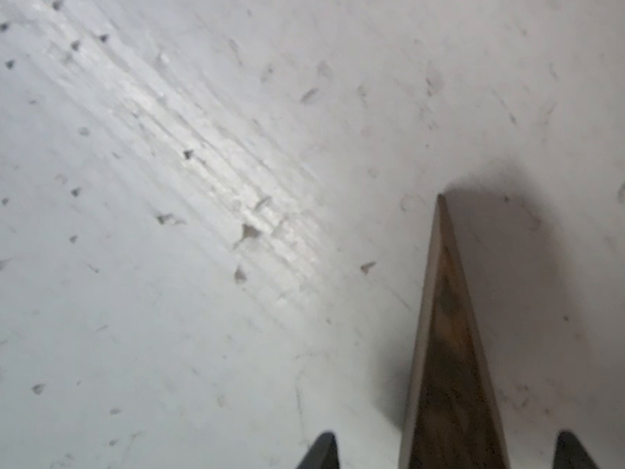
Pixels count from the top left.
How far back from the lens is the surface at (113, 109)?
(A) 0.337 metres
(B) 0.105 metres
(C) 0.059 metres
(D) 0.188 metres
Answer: B
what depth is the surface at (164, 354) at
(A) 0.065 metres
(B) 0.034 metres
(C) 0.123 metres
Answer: C
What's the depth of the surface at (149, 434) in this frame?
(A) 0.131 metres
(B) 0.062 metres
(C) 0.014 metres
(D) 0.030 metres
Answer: A
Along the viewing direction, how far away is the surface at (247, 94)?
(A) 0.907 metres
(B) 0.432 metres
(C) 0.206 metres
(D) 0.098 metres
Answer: D
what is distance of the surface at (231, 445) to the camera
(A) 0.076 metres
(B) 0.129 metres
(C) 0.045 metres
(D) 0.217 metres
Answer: B
